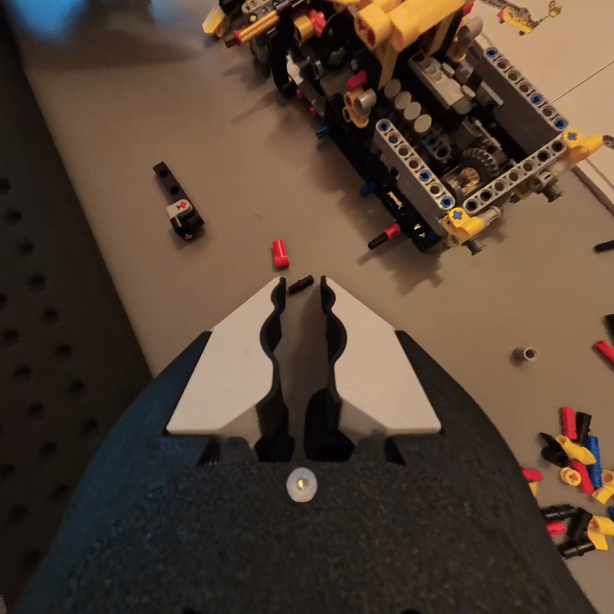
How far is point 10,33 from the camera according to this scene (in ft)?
0.626

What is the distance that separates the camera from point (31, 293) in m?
0.143

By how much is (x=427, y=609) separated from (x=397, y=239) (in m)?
0.154

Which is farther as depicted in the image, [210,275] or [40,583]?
[210,275]

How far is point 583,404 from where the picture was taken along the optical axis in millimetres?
141

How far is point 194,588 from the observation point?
0.125ft

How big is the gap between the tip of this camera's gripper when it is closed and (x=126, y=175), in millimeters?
143

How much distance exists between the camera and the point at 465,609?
0.037 metres

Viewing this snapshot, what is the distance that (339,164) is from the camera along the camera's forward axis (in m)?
0.168

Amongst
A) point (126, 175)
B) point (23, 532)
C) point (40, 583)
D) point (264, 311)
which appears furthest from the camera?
point (126, 175)

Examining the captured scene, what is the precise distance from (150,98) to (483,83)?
21.1 cm

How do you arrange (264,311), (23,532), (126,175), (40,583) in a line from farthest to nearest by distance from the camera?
(126,175) → (23,532) → (264,311) → (40,583)

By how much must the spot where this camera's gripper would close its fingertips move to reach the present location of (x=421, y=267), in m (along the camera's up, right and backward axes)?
(0.009, 0.070, -0.004)

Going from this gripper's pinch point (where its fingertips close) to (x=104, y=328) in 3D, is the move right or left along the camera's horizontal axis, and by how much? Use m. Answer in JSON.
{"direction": "left", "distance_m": 0.113}

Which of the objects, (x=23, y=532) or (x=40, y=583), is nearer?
(x=40, y=583)

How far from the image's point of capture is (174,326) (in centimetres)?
15.8

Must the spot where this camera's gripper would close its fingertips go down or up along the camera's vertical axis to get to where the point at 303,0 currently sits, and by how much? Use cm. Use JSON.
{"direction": "up", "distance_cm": 14.9}

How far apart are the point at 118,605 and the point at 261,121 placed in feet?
0.714

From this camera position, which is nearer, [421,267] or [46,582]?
[46,582]

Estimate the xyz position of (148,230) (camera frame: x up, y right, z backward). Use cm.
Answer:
(5.0, -10.3, -16.7)

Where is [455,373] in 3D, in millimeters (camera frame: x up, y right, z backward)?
(-38, 85, -147)

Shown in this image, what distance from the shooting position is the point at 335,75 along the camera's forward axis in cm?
15.3

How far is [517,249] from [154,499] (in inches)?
7.92

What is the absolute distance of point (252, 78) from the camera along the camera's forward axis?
0.179m

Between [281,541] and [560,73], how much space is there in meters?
0.280

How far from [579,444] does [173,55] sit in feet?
1.152

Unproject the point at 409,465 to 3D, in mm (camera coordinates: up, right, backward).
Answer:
(-35, 22, -56)
